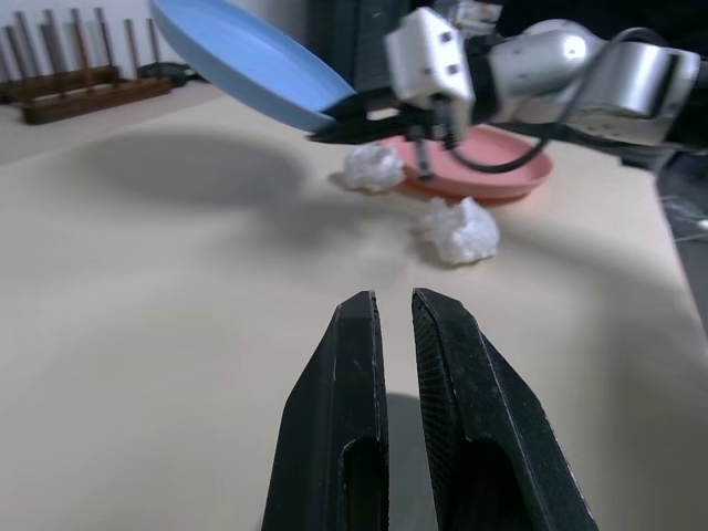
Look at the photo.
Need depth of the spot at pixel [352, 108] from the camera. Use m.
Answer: 0.314
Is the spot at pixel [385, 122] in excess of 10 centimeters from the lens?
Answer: yes
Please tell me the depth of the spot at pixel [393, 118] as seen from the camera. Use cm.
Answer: 30.7
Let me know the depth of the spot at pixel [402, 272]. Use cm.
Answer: 32.0
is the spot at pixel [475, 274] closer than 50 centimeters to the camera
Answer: yes
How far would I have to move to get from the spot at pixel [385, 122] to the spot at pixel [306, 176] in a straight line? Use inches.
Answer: 5.9
